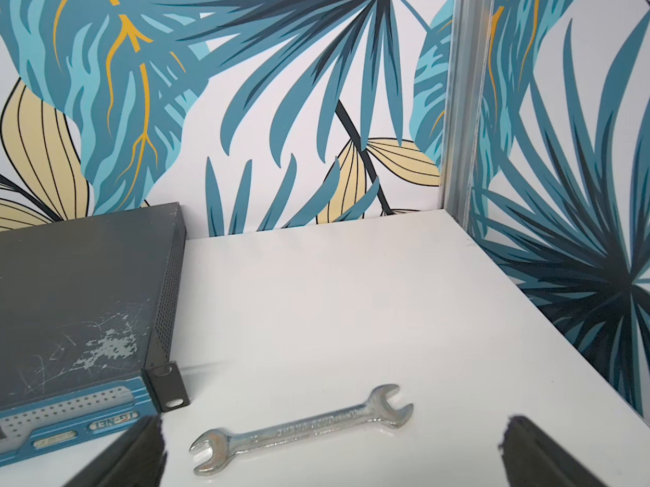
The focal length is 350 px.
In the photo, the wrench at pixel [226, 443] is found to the left of the gripper.
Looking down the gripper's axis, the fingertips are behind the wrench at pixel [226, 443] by 3.4 inches.
